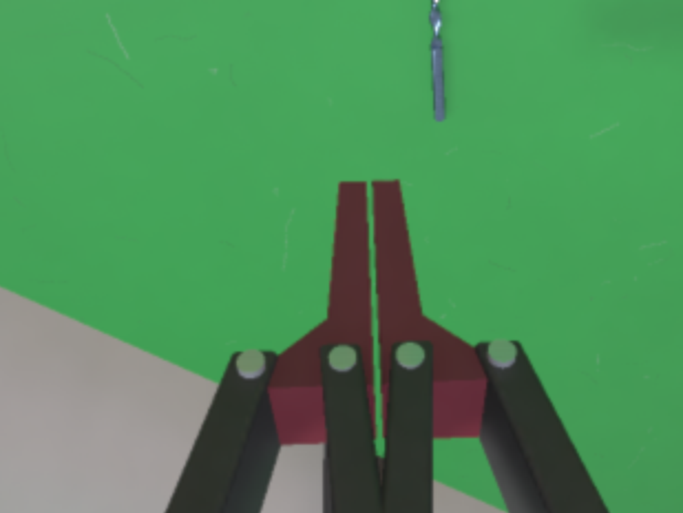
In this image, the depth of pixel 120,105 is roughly 23.8 cm.
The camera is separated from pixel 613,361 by 35.3 cm.
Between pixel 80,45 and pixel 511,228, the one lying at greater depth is pixel 511,228.
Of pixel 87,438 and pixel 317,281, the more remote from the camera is pixel 87,438.
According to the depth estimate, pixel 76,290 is 30.9 cm from the camera.
